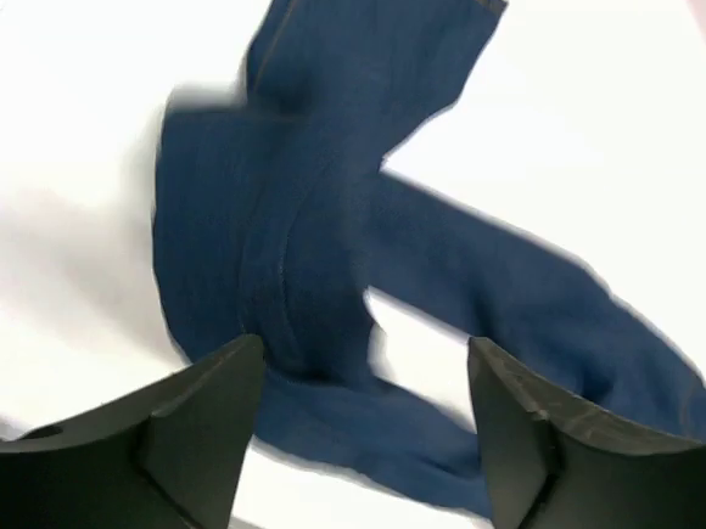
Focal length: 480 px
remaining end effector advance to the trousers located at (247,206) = 182 mm
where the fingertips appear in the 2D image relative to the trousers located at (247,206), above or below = Below
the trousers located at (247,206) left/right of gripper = Left
